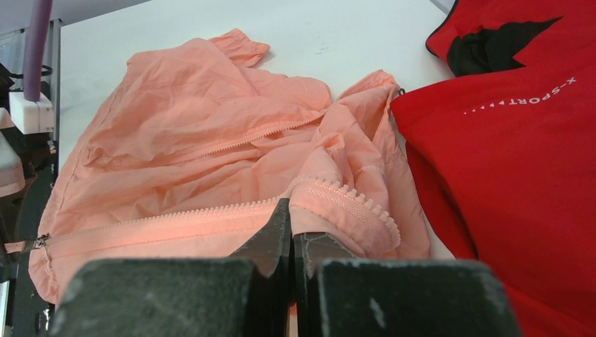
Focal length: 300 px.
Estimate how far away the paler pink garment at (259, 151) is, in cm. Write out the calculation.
Real size ≈ 47.3 cm
Endpoints: (59, 176), (394, 135)
Size in the image = √((394 - 59)² + (176 - 135)²) = 337 px
Depth = focal length × real size / size in the image = 300 × 47.3 / 337 = 42.1 cm
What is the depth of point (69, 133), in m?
0.481
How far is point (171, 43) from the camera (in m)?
0.577
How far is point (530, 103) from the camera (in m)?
0.296
